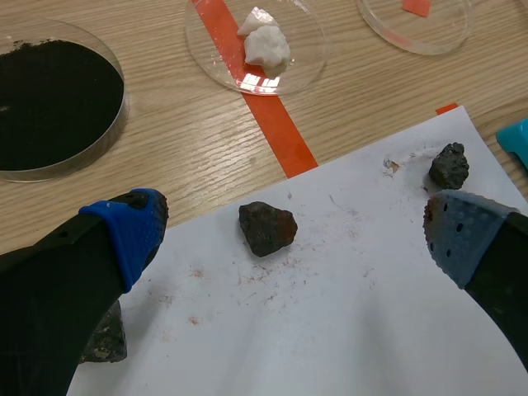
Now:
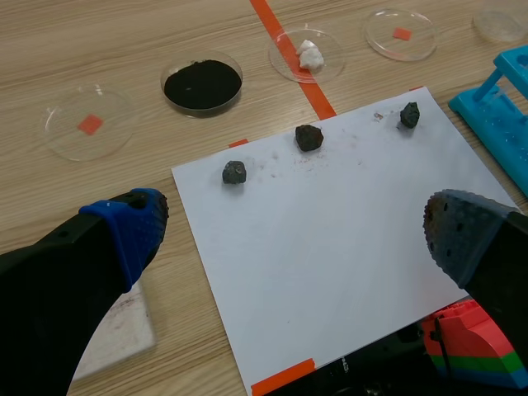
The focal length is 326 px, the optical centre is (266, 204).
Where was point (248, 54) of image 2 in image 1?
[144, 30]
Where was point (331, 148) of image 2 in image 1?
[311, 243]
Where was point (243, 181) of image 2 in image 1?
[121, 358]
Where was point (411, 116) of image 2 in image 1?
[455, 174]
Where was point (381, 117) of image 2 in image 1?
[396, 168]
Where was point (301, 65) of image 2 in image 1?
[248, 59]
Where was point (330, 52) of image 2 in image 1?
[300, 33]
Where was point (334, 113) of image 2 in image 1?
[313, 161]
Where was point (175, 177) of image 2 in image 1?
out of view
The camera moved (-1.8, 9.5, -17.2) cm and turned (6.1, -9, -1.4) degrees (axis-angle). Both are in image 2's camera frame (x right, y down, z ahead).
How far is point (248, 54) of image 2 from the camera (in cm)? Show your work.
Same point in image 1: (144, 30)
Lens distortion: small
Corrected for the turn = (144, 30) rotated by (-6.1, 9, 1.4) degrees = (207, 77)
Parallax in x = 207 − 248 = -41 px
Pixels from centre = 207 − 266 = -59 px
Depth = (focal length × move right − pixels from centre × move ahead) ÷ parallax = (326 × (-1.8) − (-59) × (-17.2)) ÷ (-41) = (-586.8 − 1014.8) ÷ (-41) = -1601.6 ÷ (-41) = 39.1 cm
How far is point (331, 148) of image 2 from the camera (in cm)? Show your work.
Same point in image 1: (311, 243)
Lens distortion: small
Corrected for the turn = (311, 243) rotated by (-6.1, 9, 1.4) degrees = (365, 283)
Parallax in y = 283 − 148 = 135 px
Pixels from centre = 283 − 204 = 79 px
Depth = (focal length × move down − pixels from centre × move ahead) ÷ parallax = (326 × 9.5 − 79 × (-17.2)) ÷ 135 = (3097 − (-1358.8)) ÷ 135 = 4455.8 ÷ 135 = 33.0 cm
